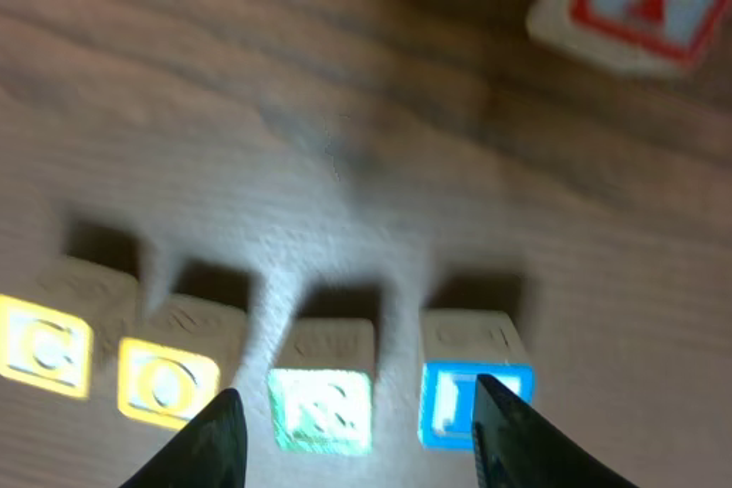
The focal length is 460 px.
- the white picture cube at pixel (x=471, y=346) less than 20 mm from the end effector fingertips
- no
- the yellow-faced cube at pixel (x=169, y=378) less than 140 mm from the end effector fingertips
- yes
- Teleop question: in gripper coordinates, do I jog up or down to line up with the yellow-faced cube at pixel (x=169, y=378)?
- down
